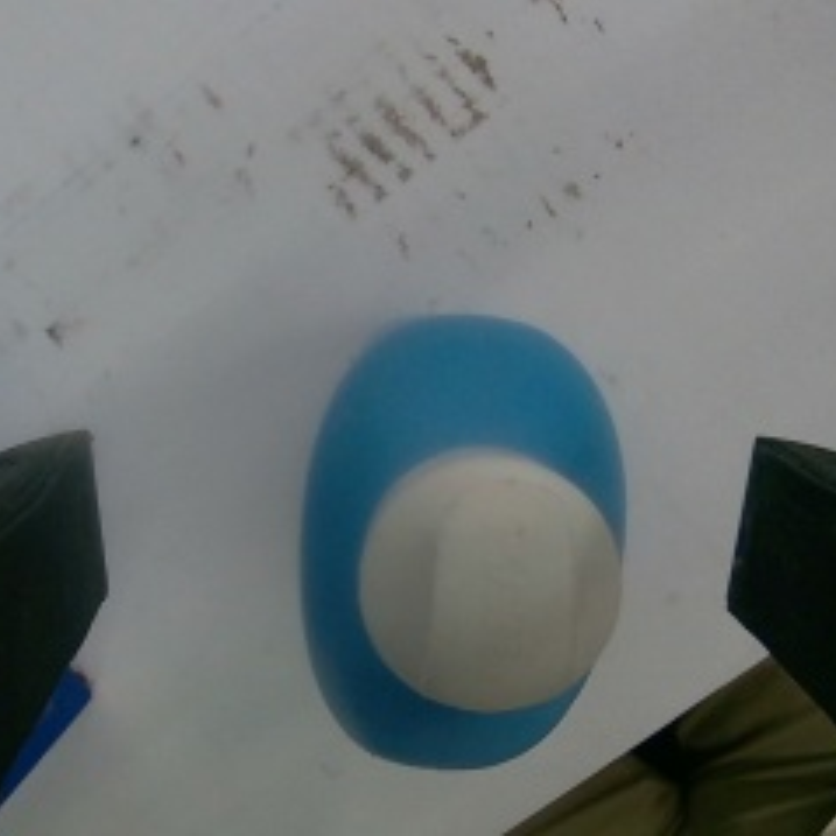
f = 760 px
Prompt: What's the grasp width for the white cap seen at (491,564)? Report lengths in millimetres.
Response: 32 mm

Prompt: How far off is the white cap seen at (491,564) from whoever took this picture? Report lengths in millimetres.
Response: 89 mm

